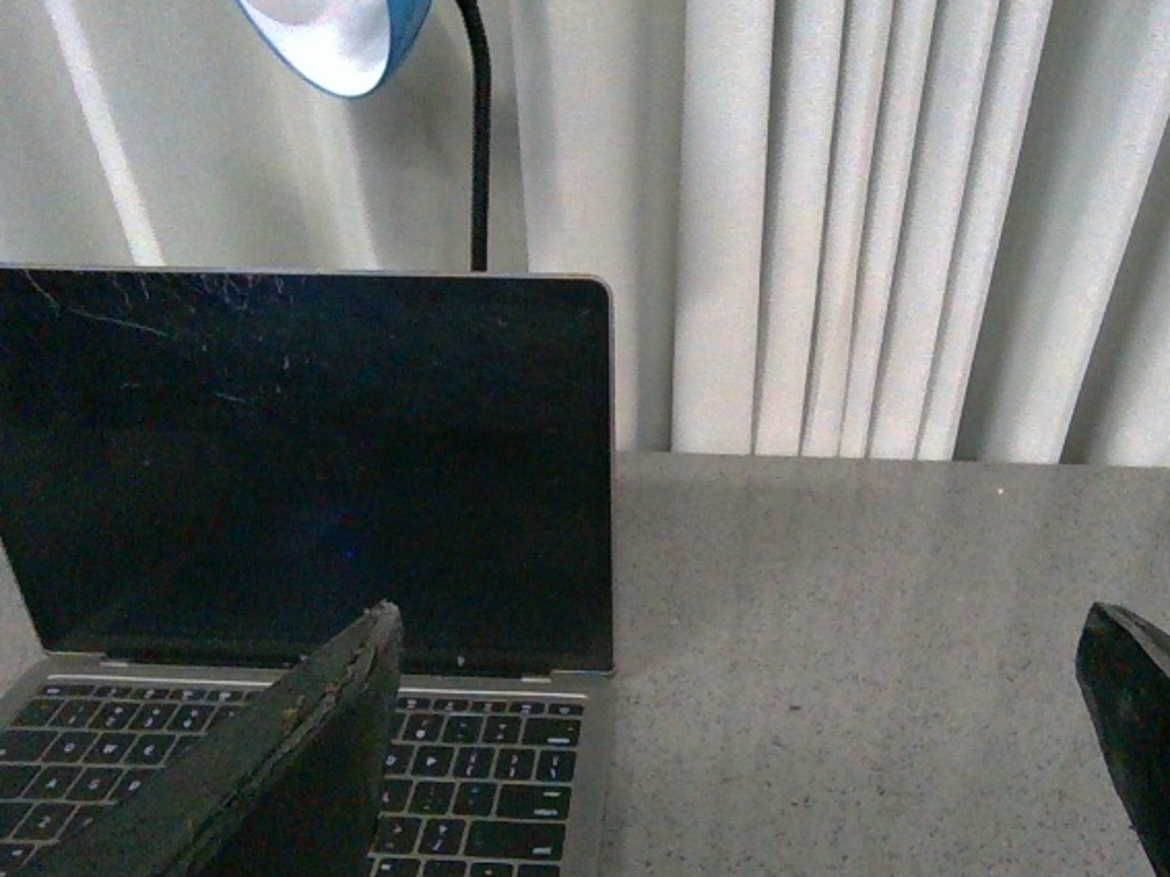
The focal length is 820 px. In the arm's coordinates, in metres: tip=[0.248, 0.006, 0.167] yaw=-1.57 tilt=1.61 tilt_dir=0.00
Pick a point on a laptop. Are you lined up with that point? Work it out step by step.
Laptop: at (250, 457)
Going straight down, the gripper lands: below the picture
Error right in the picture ≈ -0.199 m
Error up in the picture ≈ 0.252 m
Picture right, in the arm's axes = (cos(yaw), sin(yaw)) = (cos(-1.57), sin(-1.57)) = (0.001, -1.000)
Picture up, in the arm's axes = (-sin(yaw), cos(yaw)) = (1.000, 0.001)
Move = error right × picture right + error up × picture up = -0.199 × (0.001, -1.000) + 0.252 × (1.000, 0.001) = (0.252, 0.199) m
Target = tip + move = (0.248, 0.006) + (0.252, 0.199) = (0.500, 0.205) m
Length of the move = √(0.252² + 0.199²) = 0.321 m
Lined up (within 0.02 m)? 0.321 ≥ 0.02, so no
